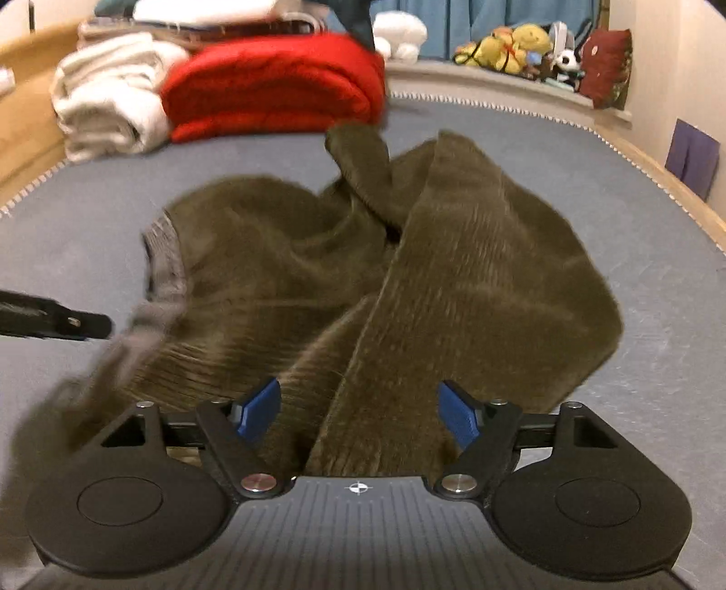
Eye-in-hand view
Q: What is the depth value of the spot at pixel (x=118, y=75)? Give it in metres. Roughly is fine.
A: 0.70 metres
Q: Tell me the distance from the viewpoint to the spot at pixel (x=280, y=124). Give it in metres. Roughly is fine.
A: 0.79 metres
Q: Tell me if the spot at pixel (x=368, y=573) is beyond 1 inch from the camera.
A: Yes
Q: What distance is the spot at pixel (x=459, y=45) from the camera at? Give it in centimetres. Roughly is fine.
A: 147 centimetres
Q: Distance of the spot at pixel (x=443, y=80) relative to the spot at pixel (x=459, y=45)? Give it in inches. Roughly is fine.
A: 28 inches
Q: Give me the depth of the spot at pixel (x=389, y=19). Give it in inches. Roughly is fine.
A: 41 inches
